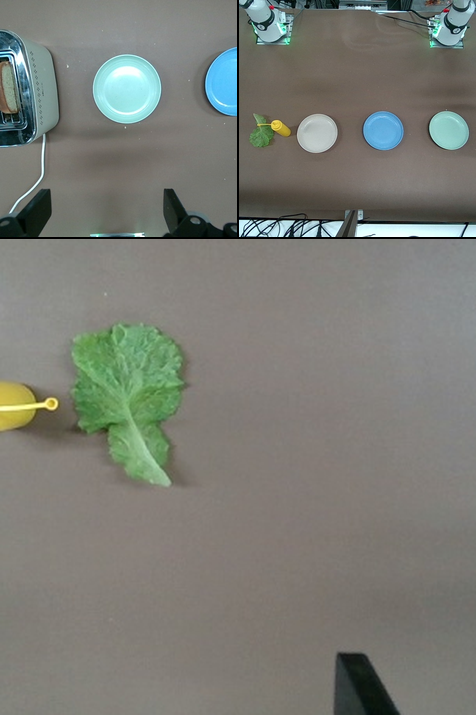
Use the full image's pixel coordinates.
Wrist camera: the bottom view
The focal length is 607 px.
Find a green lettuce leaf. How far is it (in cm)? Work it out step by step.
Pixel: (131, 391)
Opposite edges: (127, 324), (127, 473)
Span in pixels = 473 - 324 = 149 px
True span ≈ 15.2 cm
Depth = focal length × true span / span in pixels = 607 × 15.2 / 149 = 61.9 cm
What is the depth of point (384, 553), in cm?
64.0
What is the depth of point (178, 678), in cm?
66.0
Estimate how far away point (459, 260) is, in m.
0.608
